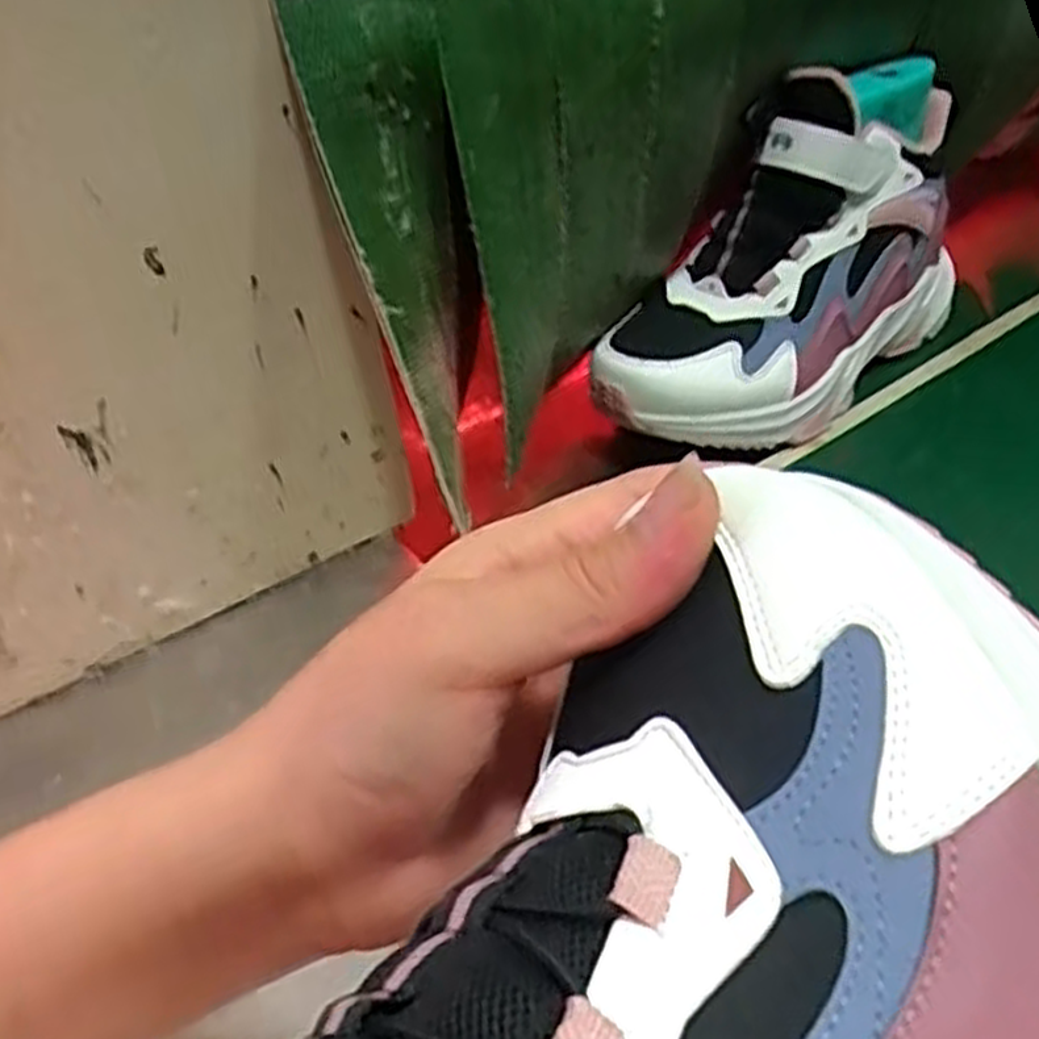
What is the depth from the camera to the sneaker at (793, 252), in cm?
50.5
